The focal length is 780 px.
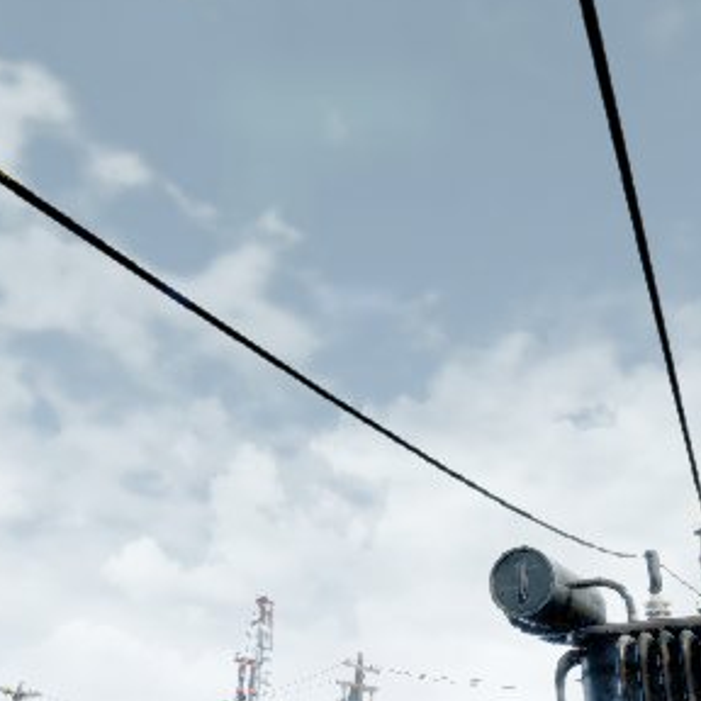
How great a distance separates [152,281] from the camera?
80.4 inches

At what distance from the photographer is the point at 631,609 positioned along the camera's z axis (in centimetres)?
818

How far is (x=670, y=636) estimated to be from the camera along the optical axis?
295 inches

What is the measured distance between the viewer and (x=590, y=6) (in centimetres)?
134

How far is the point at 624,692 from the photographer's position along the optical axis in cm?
723

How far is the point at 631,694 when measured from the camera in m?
7.69

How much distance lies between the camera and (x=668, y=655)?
23.6ft
